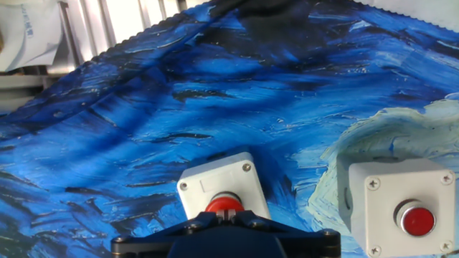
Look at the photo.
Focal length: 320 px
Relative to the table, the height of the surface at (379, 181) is 8.0 centimeters.
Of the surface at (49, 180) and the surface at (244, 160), the surface at (244, 160) is higher.
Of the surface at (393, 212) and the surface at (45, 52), the surface at (45, 52) is lower.
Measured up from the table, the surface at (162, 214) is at 0.0 centimeters.
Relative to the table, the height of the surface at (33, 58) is 2.1 centimeters.
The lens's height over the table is 34.1 centimeters.
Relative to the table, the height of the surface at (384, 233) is 8.2 centimeters.
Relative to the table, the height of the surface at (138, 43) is 4.1 centimeters.
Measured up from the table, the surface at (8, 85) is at 7.8 centimeters.
